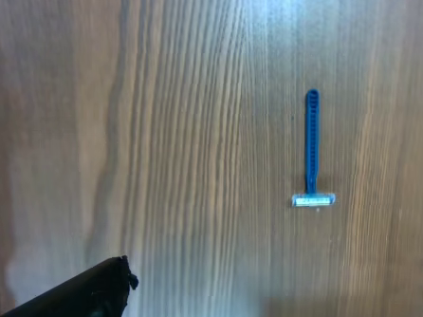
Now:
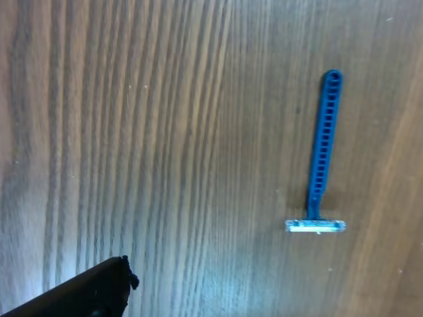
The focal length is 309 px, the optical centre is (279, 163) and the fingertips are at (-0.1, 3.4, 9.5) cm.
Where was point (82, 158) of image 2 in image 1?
[150, 162]
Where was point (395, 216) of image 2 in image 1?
[374, 192]
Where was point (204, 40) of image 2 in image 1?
[227, 78]
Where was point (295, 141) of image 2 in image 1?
[293, 140]
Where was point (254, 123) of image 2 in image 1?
[264, 130]
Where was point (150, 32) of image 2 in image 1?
[194, 77]
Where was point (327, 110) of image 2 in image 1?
[312, 117]
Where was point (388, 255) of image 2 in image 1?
[374, 225]
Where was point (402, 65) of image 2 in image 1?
[359, 83]
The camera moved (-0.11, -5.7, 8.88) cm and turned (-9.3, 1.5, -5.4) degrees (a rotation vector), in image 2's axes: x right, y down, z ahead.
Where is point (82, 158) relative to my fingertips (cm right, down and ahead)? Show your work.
Match in image 1: (150, 162)
Lens distortion: small
With the camera's turn undone = (150, 162) rotated by (9.3, -1.5, 5.4) degrees = (141, 98)
Shift in y = 98 - 158 = -60 px
Pixels from centre = 98 - 163 = -65 px
Depth = (focal length * move down - pixels from centre * move ahead) / shift = (309 * (-5.7) - (-65) * 8.88) / (-60) = (-1761.3 - (-577.2)) / (-60) = -1184.1 / (-60) = 19.7 cm
Right of the camera = (x - centre x) * depth / focal length = (82 - 279) * 19.7 / 309 = -12.6 cm
Down from the camera = (y - centre y) * depth / focal length = (158 - 163) * 19.7 / 309 = -0.3 cm
Offset = (right, down, depth) - fingertips = (-12.6, -0.3, 19.7) - (-0.1, 3.4, 9.5) = (-12.5, -3.7, 10.2) cm
Between the fingers? no
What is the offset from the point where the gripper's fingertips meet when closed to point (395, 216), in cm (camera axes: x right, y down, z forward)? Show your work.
Match in image 1: (374, 192)
Lens distortion: small
With the camera's turn undone = (374, 192) rotated by (9.3, -1.5, 5.4) degrees = (364, 150)
Shift in y = 150 - 216 = -66 px
Pixels from centre = 150 - 163 = -13 px
Depth = (focal length * move down - pixels from centre * move ahead) / shift = (309 * (-5.7) - (-13) * 8.88) / (-66) = (-1761.3 - (-115.44)) / (-66) = -1645.86 / (-66) = 24.9 cm
Right of the camera = (x - centre x) * depth / focal length = (395 - 279) * 24.9 / 309 = 9.3 cm
Down from the camera = (y - centre y) * depth / focal length = (216 - 163) * 24.9 / 309 = 4.3 cm
Offset = (right, down, depth) - fingertips = (9.3, 4.3, 24.9) - (-0.1, 3.4, 9.5) = (9.4, 0.9, 15.4) cm
Between the fingers? no
